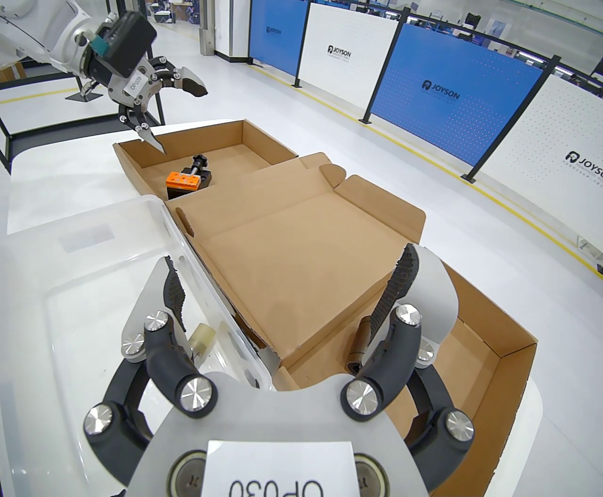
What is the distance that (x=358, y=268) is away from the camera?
1.101 ft

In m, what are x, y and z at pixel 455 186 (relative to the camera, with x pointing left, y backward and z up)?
(-1.724, -2.171, 0.606)

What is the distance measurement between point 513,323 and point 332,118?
312.4 centimetres

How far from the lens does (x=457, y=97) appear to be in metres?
2.135

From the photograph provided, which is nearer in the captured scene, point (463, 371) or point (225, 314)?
point (225, 314)

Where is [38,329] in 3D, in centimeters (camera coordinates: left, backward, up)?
(30.4, -27.7, -10.2)

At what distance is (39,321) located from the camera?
0.283m

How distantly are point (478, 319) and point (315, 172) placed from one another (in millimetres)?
401

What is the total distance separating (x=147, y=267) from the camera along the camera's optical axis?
35.1 centimetres

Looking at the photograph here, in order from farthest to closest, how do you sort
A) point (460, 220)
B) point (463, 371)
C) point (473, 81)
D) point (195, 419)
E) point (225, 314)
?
point (473, 81)
point (460, 220)
point (463, 371)
point (225, 314)
point (195, 419)

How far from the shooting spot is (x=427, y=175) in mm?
2234

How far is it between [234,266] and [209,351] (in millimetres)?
109

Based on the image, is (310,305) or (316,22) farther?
(316,22)

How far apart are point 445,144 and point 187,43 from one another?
5.306 meters

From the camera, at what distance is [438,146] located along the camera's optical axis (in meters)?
2.467

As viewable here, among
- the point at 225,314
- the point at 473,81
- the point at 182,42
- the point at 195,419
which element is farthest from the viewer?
the point at 182,42

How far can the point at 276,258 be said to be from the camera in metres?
0.336

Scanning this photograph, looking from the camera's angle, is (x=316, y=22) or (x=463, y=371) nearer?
(x=463, y=371)

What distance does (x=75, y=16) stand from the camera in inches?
10.36

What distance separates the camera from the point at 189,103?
2606 millimetres

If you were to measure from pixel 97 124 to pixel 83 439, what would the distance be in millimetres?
1590

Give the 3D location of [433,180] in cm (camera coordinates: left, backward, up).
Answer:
(-149.7, -218.8, 66.5)

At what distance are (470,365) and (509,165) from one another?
2.741 m
